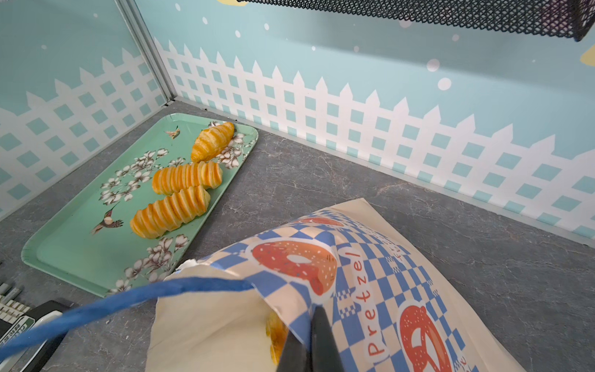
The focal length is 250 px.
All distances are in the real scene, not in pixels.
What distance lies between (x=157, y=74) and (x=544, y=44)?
0.935 m

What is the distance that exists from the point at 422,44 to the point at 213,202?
1.587 ft

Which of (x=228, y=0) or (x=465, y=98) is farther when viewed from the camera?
(x=228, y=0)

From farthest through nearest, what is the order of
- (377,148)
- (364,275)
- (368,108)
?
(377,148), (368,108), (364,275)

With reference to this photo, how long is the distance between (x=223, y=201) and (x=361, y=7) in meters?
0.420

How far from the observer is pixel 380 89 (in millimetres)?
480

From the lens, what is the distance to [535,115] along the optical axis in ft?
1.211

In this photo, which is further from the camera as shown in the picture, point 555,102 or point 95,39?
point 95,39

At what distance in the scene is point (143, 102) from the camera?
813 mm

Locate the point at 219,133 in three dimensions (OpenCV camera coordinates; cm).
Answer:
(-19.3, -12.4, 62.3)

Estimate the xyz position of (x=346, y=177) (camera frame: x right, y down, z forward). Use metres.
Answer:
(0.114, -0.019, 0.556)

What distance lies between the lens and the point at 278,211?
1.693 feet

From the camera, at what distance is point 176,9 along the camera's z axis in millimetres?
630

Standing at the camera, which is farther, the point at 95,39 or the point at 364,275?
the point at 95,39

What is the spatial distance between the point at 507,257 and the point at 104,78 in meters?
1.028

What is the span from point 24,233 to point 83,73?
0.384 metres

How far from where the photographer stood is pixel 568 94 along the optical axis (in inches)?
13.12

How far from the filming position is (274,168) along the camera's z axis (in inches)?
23.30

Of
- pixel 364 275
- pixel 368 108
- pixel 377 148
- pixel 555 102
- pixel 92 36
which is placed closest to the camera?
pixel 364 275

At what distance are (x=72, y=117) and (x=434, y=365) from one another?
0.895m

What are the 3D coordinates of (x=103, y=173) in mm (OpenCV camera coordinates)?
(-456, -28, 605)

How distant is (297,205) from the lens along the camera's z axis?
0.520 m

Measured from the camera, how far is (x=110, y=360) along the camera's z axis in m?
0.377
